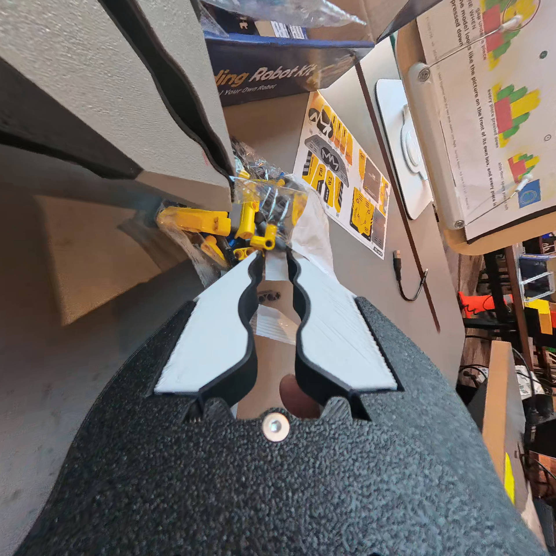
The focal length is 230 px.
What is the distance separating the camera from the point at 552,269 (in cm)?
136.6

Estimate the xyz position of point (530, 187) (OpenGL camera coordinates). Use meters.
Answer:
(0.332, 0.119, -0.308)

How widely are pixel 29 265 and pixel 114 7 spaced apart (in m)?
0.103

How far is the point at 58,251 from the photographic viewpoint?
10.9cm

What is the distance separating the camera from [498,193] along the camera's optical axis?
31.5 cm

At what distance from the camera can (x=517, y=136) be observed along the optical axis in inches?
11.15

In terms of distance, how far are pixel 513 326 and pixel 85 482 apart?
2247mm

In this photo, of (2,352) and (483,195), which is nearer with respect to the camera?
(2,352)

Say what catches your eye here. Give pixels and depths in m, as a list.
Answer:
- bag [264, 192]: 0.142 m

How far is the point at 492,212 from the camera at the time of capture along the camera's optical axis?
0.326 meters

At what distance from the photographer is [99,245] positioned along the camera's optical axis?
0.119 m

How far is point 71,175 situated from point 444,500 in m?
0.174

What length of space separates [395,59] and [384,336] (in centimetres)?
55.5

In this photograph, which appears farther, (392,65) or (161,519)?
(392,65)

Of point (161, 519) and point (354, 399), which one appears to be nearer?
point (161, 519)

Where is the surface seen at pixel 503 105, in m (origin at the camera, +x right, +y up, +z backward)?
(0.262, 0.201, -0.271)

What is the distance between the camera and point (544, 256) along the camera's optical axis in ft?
4.544

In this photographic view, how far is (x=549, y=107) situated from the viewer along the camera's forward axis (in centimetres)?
26.6
